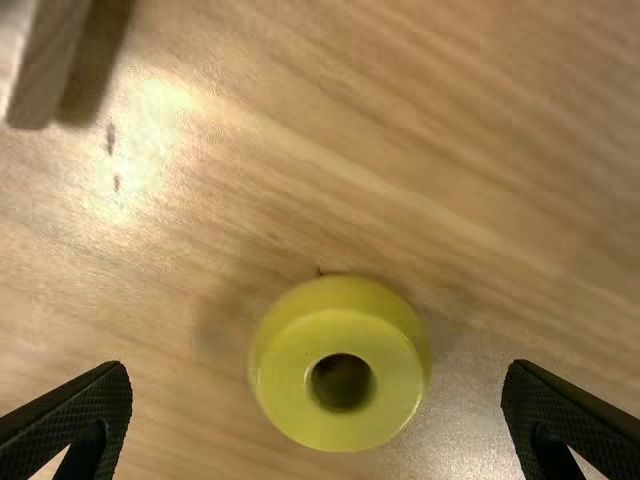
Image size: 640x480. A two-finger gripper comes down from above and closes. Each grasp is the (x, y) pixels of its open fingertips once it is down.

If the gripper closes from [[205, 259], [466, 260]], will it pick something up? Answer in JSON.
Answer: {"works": false, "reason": "slips"}

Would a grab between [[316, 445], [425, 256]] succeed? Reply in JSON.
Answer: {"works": true}

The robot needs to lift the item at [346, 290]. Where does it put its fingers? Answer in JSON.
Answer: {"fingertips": [[219, 352], [464, 340]]}

